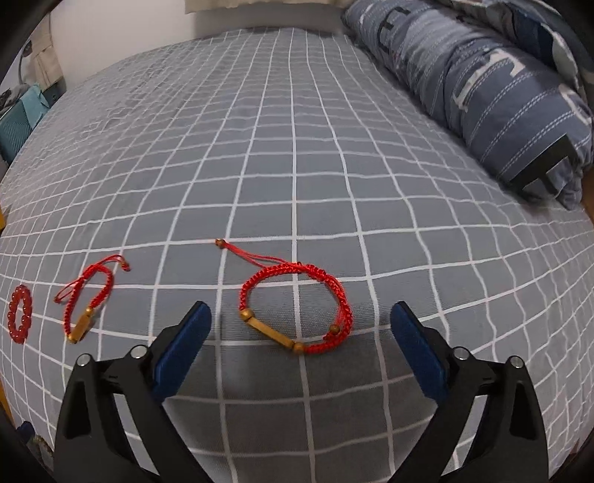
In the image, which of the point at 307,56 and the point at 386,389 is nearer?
the point at 386,389

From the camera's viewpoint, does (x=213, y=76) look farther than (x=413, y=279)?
Yes

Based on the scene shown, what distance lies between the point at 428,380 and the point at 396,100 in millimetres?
491

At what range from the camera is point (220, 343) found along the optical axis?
0.122 meters

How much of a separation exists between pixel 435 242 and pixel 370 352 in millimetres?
103

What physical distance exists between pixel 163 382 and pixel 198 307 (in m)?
0.047

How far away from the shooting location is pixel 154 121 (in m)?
0.290

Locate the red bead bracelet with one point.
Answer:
[20, 314]

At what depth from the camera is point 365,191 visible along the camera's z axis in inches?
7.84

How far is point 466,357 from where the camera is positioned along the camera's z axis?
0.060m

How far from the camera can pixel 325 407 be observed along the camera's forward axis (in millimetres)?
106

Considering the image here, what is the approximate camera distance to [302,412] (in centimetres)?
10.4

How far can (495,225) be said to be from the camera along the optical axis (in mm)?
180

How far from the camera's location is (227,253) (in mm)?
156

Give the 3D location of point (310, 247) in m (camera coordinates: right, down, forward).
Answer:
(0.005, 0.004, 0.163)

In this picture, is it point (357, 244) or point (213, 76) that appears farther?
point (213, 76)

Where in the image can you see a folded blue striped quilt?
[482,85]

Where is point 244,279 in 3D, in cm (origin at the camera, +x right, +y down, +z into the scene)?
(-3.9, 2.5, 14.6)

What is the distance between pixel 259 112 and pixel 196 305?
0.976ft
